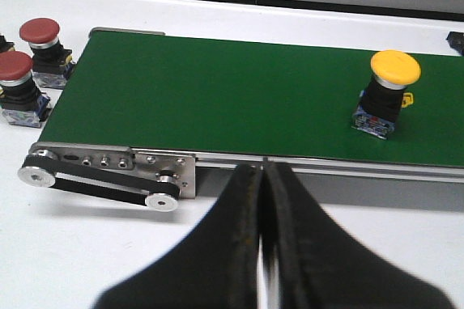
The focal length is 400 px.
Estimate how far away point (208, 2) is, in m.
0.599
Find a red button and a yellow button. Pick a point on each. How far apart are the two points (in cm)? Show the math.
Red button: at (38, 31), depth ≈ 40.5 cm
Yellow button: at (394, 66), depth ≈ 31.9 cm
Offset in the image plane ≈ 33.4 cm
Depth offset = 40.5 - 31.9 = 8.6 cm
Distance = √(offset in the image plane² + depth offset²) = √(33.4² + 8.6²) = 34.5 cm
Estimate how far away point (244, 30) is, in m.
0.559
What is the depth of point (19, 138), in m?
0.402
